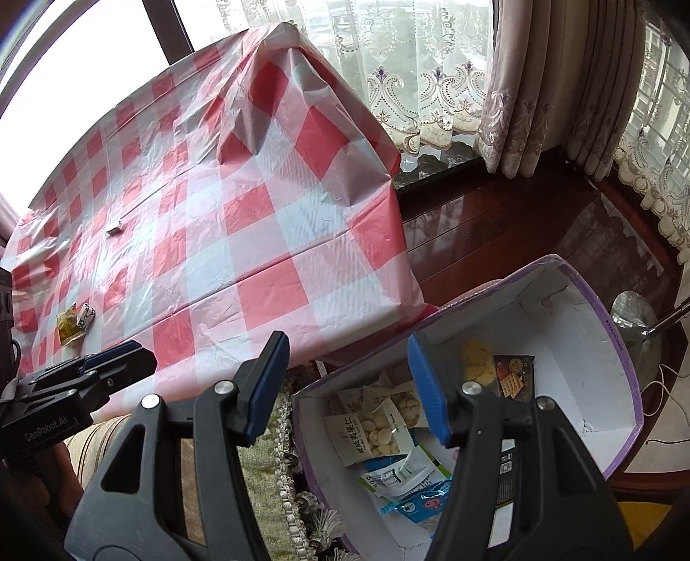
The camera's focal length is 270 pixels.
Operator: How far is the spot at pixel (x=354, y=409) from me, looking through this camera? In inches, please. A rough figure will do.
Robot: 10 in
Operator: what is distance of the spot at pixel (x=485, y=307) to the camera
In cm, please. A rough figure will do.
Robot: 25 cm
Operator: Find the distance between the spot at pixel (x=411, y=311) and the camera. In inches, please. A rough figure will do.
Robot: 8 in
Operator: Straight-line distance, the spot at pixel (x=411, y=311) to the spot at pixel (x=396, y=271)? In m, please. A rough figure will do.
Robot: 0.03 m
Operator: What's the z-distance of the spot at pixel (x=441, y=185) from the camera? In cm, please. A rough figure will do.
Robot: 107 cm
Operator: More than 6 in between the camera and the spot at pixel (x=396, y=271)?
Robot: yes
